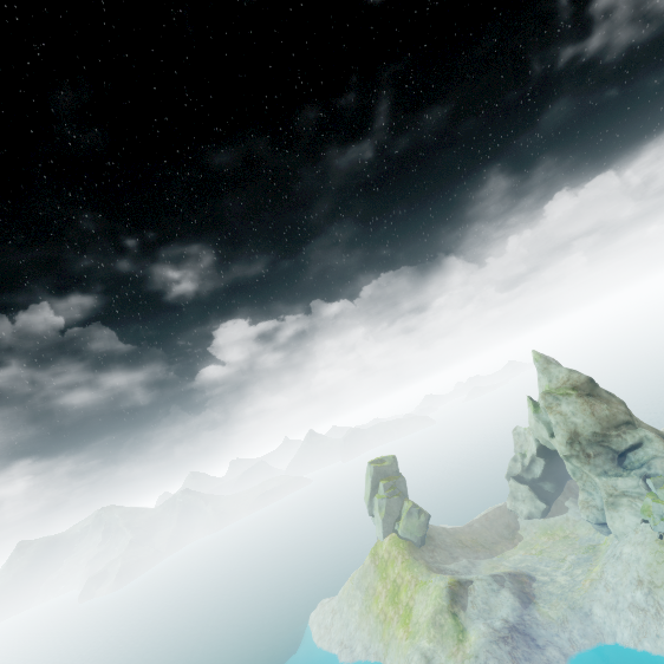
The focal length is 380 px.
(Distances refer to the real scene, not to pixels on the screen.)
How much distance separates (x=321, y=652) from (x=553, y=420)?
59503 millimetres

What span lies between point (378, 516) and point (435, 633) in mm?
25423

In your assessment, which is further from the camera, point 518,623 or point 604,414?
point 604,414

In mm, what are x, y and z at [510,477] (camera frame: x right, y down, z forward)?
(36750, 30230, 76819)

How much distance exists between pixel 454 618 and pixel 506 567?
1768 centimetres

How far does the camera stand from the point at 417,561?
6723cm

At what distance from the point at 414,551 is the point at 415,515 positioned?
6512mm

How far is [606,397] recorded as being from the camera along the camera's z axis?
62052mm

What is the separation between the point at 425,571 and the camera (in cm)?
6410

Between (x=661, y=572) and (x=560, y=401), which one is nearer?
(x=661, y=572)

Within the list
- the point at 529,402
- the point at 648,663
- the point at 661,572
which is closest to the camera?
the point at 648,663

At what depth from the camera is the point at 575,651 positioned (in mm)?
45480

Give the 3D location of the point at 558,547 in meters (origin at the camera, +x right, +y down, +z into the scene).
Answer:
(38.76, 37.16, 63.91)

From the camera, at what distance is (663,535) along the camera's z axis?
47182 millimetres

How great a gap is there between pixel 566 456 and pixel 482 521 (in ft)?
90.0

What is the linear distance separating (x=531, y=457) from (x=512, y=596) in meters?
30.0

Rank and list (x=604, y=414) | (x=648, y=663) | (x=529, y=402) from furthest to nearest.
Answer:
(x=529, y=402)
(x=604, y=414)
(x=648, y=663)

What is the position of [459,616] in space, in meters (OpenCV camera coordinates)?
(17.87, 40.10, 52.47)

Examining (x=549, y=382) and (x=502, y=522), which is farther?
(x=502, y=522)

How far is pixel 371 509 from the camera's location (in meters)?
79.2

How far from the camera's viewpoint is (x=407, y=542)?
7119 cm

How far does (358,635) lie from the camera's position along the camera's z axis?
216 ft

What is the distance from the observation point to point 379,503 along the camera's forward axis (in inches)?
3060
